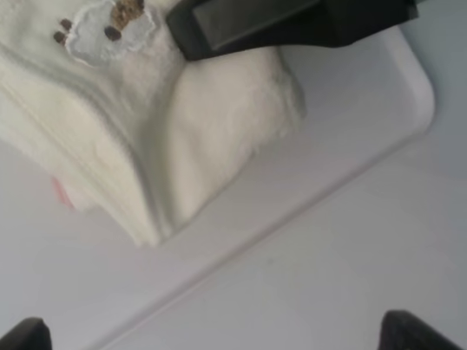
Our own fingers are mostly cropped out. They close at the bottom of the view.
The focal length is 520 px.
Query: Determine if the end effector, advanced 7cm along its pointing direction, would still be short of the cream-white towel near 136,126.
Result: yes
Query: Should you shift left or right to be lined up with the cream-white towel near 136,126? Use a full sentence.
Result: Aligning the TCP with the cream-white towel near 136,126 requires a shift to the left.
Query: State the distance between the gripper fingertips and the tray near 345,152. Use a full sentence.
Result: The distance separating the tray near 345,152 from the fingertips is 28.2cm.
